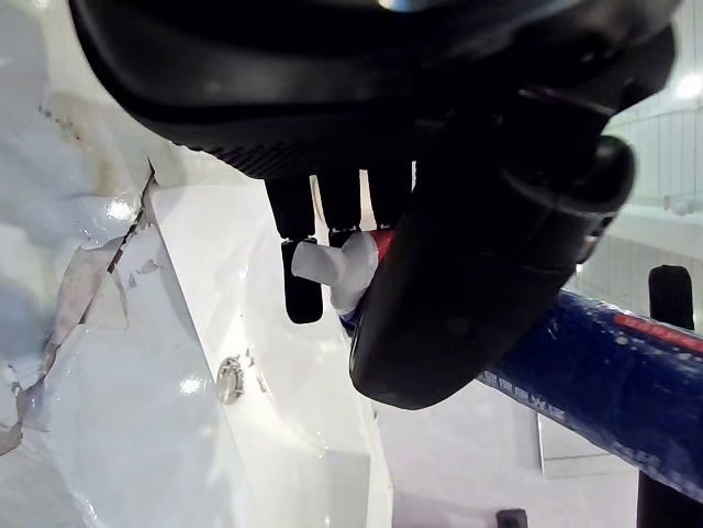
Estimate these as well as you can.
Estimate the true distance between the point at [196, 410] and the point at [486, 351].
168 mm

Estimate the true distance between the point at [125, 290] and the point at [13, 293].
42 mm

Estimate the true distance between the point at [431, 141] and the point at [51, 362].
137 mm

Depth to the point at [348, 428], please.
542 mm

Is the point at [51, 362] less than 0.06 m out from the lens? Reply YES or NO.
NO

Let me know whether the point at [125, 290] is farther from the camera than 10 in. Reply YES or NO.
NO

